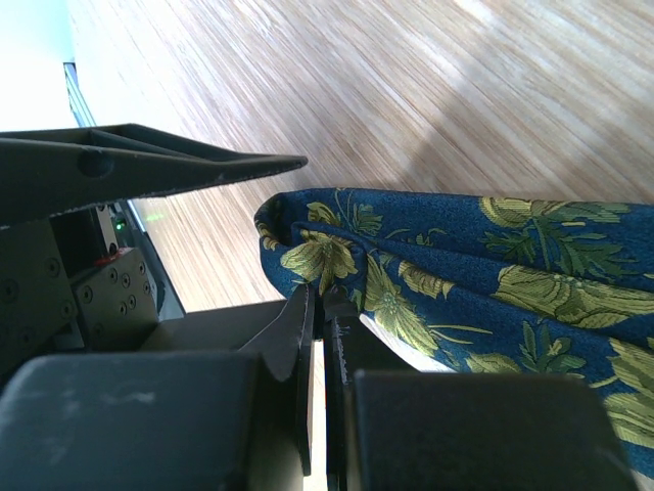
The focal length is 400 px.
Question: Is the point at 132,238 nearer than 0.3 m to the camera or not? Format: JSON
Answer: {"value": false}

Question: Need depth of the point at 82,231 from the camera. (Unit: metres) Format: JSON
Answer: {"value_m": 0.159}

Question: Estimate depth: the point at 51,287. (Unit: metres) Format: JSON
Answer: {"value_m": 0.123}

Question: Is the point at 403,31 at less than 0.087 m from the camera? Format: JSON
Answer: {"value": false}

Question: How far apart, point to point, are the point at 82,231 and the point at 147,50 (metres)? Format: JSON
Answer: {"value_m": 0.201}

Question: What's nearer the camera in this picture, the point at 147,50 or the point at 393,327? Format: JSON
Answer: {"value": "point at 393,327"}

